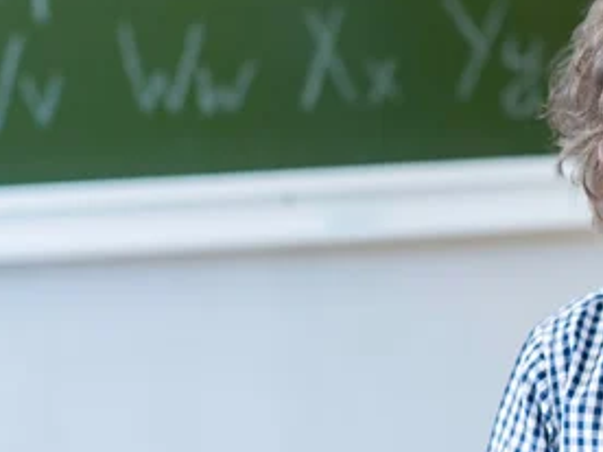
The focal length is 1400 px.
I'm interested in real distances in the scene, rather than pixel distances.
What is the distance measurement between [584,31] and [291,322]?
100cm

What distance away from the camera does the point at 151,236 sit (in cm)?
221

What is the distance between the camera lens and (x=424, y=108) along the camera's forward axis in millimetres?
2261

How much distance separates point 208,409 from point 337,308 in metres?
0.27

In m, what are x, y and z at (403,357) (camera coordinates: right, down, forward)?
(0.17, 0.22, 2.32)

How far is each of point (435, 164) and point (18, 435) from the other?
2.62 feet

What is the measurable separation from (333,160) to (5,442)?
69 centimetres

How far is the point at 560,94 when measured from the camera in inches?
58.5

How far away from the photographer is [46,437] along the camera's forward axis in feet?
7.43

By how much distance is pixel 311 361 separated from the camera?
2295mm

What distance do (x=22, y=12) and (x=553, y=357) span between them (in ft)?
3.77

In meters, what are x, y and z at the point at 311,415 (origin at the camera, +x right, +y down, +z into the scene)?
(0.02, 0.31, 2.30)

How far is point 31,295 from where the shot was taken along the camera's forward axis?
7.36 ft

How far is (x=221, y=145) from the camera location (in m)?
2.23

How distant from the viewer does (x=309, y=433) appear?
7.55 feet

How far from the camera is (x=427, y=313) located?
91.1 inches

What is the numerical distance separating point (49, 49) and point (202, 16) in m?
0.24

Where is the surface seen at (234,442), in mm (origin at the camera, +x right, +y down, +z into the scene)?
(-109, 354, 2289)
